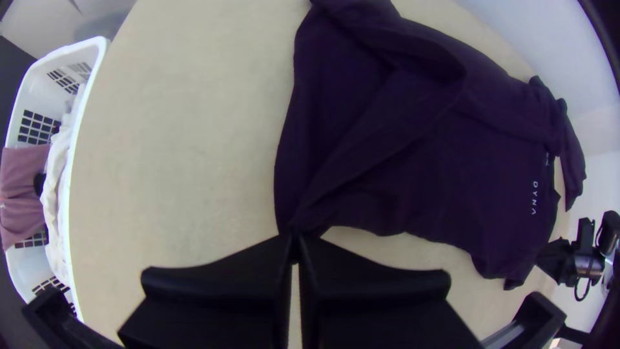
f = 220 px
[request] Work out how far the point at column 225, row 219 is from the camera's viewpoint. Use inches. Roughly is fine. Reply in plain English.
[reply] 7 inches from the camera.
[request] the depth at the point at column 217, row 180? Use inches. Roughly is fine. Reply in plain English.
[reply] Around 7 inches.
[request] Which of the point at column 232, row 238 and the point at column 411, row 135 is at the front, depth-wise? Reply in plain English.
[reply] It's the point at column 232, row 238.
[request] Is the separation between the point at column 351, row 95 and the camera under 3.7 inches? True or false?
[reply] false
